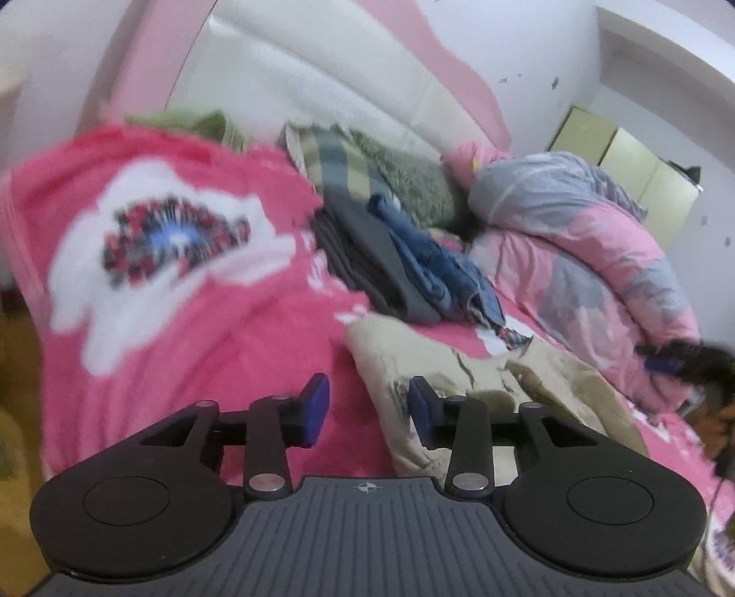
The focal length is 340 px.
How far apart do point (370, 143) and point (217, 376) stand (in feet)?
2.192

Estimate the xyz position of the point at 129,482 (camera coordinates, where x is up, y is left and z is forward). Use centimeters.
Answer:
(-3.9, 5.1, 5.3)

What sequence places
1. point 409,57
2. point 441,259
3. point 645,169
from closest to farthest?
point 441,259, point 409,57, point 645,169

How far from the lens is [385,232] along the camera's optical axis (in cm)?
38.0

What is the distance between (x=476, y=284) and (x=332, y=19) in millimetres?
630

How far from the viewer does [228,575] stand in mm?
38

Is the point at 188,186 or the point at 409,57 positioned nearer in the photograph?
the point at 188,186

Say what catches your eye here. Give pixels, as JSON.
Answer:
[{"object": "khaki trousers", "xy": [469, 386]}]

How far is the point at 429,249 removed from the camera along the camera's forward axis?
1.299 ft

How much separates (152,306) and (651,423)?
889 millimetres

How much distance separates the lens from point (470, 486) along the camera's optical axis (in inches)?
2.39

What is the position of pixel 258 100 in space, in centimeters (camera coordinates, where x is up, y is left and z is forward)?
(38.4, 20.8, 54.9)

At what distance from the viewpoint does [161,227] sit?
0.718 feet

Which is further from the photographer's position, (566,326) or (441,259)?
(566,326)

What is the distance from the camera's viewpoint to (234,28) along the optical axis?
0.427 metres

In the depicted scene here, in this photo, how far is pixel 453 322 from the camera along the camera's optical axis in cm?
38.8

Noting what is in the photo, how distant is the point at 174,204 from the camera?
0.810ft

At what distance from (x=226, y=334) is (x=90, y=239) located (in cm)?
13.8
